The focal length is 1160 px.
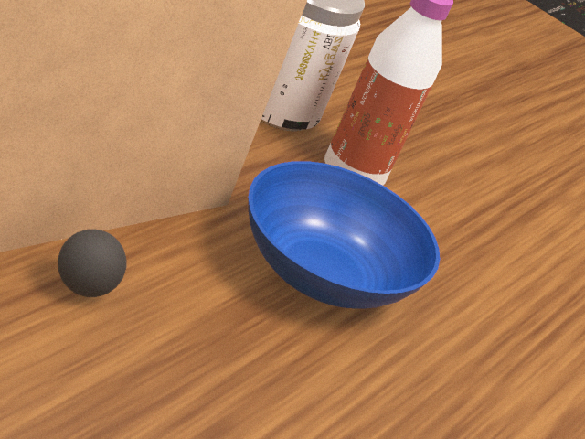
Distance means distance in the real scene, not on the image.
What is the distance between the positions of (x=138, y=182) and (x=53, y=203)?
0.066 metres

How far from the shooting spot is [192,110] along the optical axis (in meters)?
0.767

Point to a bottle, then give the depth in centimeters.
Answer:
(390, 91), 89.8 centimeters

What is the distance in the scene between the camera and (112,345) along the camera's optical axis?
70.6cm

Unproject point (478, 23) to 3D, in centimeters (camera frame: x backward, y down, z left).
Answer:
(-131.5, -22.2, -21.0)

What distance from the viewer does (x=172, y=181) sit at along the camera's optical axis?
2.636 feet

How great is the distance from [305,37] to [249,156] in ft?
0.343

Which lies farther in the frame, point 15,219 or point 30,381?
point 15,219

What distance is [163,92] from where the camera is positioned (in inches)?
29.02

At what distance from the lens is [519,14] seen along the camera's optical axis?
138.2 centimetres

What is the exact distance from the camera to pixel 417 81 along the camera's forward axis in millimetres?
893

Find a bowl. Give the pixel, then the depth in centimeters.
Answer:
(340,235), 87.1 centimeters

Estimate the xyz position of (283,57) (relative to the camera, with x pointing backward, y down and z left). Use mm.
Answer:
(-792, -111, 6)

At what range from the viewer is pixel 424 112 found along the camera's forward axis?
1.096 meters

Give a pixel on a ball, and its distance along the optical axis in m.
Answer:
[91,262], 0.705 m

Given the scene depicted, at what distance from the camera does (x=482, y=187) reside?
3.340 feet

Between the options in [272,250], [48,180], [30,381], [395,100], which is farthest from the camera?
[395,100]

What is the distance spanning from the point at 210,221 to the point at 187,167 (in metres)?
0.054

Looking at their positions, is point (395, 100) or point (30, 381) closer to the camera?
point (30, 381)

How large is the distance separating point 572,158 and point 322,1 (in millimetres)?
342
